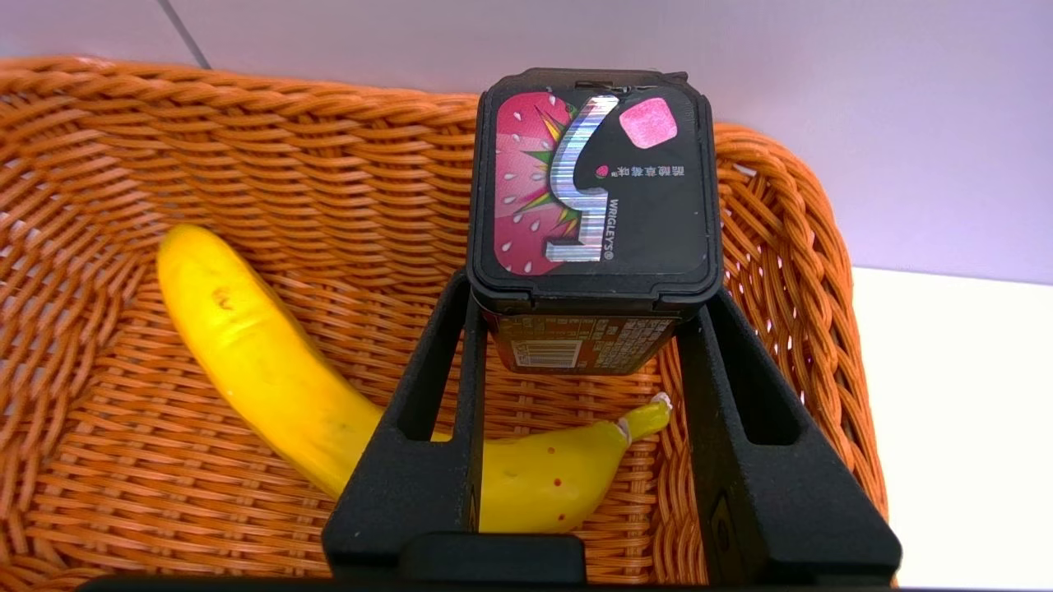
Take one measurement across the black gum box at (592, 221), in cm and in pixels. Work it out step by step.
Physical span ≈ 4.0 cm
Edge pixels: (471, 219), (719, 224)
Apparent span = √((719 − 471)² + (224 − 219)²) = 248 px
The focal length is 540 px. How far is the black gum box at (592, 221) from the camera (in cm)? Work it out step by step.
Depth = focal length × physical span / apparent span = 540 × 4.0 / 248 = 8.7 cm
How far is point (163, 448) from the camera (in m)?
0.202
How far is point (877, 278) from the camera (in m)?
0.263
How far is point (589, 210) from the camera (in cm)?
8.5
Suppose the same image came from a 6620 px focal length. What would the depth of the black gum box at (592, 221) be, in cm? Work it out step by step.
Depth = focal length × physical span / apparent span = 6620 × 4.0 / 248 = 106.8 cm
